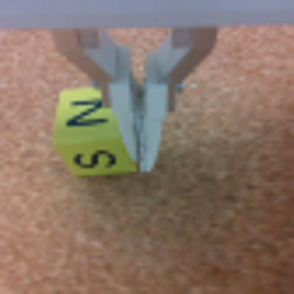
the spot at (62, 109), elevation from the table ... 3.6 cm
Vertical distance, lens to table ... 16.8 cm
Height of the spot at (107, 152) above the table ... 2.2 cm
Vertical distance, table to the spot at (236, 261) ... 0.0 cm
